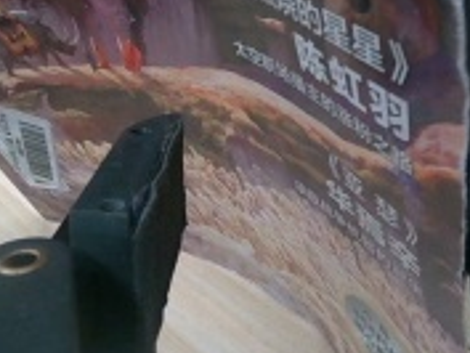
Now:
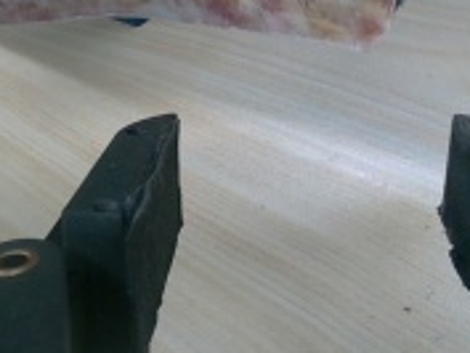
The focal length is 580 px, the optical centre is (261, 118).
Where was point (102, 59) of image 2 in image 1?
hidden
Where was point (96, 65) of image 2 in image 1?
hidden
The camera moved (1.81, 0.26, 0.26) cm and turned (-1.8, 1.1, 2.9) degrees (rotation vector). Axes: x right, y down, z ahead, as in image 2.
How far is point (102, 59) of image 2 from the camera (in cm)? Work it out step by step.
Match in image 1: hidden, so can't triangulate
Depth by eye ~ 28.9 cm
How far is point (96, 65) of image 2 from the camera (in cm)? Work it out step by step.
Match in image 1: hidden, so can't triangulate
Depth by eye ~ 28.7 cm
